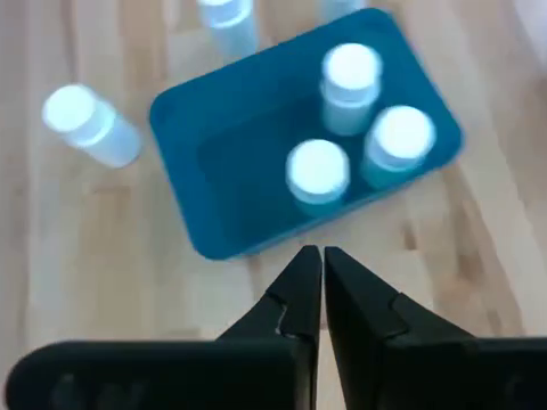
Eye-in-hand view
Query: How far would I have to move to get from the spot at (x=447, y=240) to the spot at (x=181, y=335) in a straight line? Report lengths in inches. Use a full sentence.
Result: Taking depth into account, the spot at (x=447, y=240) and the spot at (x=181, y=335) are 9 in apart.
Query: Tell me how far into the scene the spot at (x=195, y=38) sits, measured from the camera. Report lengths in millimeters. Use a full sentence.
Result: In camera coordinates, the spot at (x=195, y=38) has a depth of 350 mm.
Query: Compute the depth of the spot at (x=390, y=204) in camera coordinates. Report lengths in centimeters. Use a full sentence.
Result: Seen from the camera, the spot at (x=390, y=204) lies at a depth of 29 cm.
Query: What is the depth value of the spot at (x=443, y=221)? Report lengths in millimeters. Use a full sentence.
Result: The z-distance from the camera to the spot at (x=443, y=221) is 283 mm.
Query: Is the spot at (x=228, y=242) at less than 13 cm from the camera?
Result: no
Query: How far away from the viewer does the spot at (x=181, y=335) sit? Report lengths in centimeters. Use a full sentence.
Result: The z-distance from the camera to the spot at (x=181, y=335) is 29 cm.
